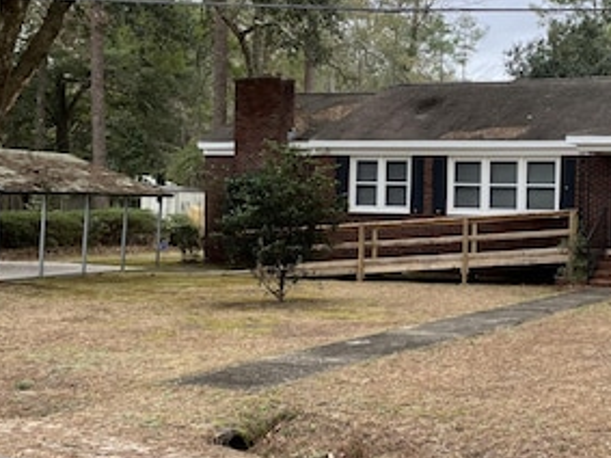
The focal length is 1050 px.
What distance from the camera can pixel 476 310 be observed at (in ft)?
50.3

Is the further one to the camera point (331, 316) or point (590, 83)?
point (590, 83)

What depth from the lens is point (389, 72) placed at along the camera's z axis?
44.0 metres

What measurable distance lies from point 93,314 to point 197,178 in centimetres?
1949

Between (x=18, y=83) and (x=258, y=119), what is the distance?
613cm

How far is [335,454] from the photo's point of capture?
7.43m

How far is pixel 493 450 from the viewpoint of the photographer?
7.05 meters

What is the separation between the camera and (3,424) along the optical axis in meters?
8.52

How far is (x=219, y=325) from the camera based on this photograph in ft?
45.0

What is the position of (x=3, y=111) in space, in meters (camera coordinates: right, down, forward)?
(-5.30, -2.10, 19.50)

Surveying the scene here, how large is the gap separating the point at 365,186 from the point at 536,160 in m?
4.01

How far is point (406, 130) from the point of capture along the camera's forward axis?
23.0 metres

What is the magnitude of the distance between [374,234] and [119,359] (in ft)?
35.5

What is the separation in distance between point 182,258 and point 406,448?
2286cm

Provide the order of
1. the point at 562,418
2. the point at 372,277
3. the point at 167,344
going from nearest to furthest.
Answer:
the point at 562,418 → the point at 167,344 → the point at 372,277

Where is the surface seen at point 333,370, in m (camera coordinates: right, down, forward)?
(0.27, 1.31, 9.83)

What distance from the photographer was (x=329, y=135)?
2386 centimetres

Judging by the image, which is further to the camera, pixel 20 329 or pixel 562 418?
pixel 20 329

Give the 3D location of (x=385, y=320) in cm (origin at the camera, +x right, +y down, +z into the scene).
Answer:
(106, 121, 1387)

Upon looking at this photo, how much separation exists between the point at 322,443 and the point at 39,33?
13.6m

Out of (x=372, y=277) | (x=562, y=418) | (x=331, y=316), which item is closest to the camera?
(x=562, y=418)

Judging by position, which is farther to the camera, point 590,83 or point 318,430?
point 590,83

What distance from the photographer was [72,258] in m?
31.0
